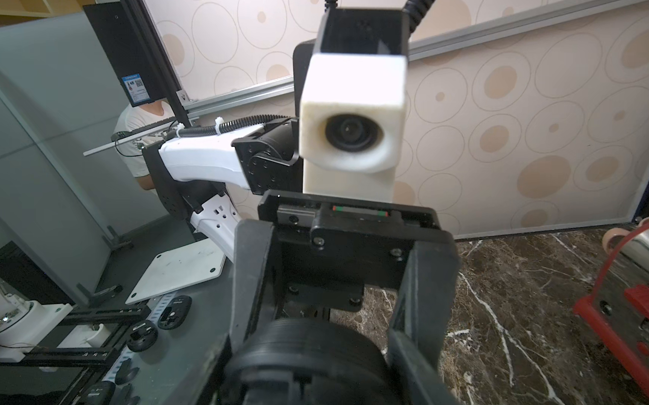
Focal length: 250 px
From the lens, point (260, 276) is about 109 millimeters away.
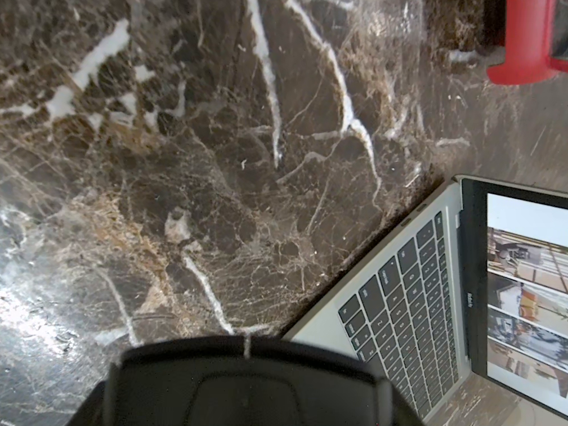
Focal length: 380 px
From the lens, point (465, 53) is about 237 millimeters away.
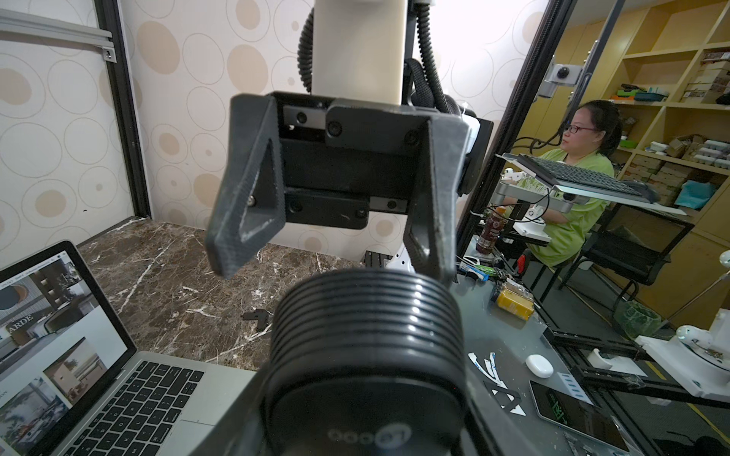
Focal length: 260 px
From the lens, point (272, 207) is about 136 millimeters away.
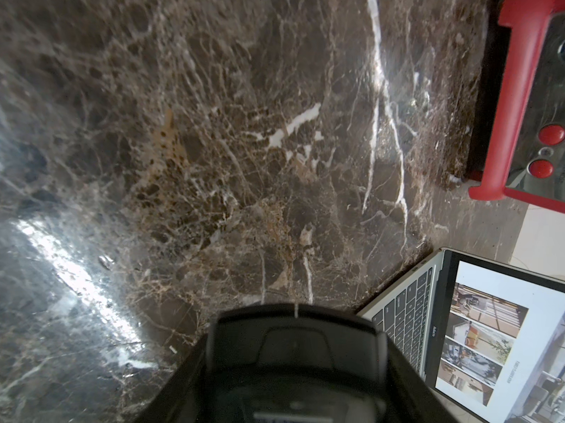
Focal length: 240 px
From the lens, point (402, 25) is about 149 millimeters away.
